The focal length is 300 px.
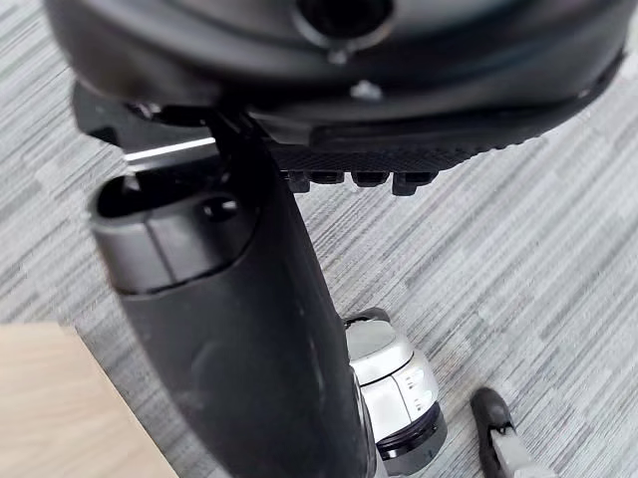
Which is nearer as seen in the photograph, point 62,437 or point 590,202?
point 62,437

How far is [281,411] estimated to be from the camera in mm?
66

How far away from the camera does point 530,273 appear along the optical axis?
2.000ft

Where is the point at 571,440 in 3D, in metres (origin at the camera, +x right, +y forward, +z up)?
(0.471, 0.569, -0.378)

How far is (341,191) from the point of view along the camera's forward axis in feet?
2.109

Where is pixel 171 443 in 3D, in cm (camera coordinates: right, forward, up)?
(-28.8, 57.1, -37.9)

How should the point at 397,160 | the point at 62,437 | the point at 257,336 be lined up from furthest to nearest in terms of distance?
the point at 62,437, the point at 397,160, the point at 257,336

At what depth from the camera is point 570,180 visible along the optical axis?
2.071 ft

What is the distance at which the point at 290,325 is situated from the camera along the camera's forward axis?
0.203ft

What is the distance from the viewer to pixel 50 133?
27.72 inches

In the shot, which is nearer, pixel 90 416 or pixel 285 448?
pixel 285 448

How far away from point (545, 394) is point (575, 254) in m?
0.283

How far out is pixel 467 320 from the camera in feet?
1.971

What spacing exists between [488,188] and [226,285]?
0.696m

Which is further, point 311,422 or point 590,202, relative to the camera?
point 590,202

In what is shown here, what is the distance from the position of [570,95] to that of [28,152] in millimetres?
999

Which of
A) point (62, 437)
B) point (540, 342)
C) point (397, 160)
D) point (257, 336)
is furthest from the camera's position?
point (540, 342)

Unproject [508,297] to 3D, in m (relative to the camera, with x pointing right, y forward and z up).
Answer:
(0.367, 0.605, -0.109)

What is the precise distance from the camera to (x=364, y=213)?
24.94 inches

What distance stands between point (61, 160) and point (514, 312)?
1032 millimetres

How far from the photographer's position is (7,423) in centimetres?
37.5

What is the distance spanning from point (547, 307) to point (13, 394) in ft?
2.952

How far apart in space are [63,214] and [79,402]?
0.404 metres
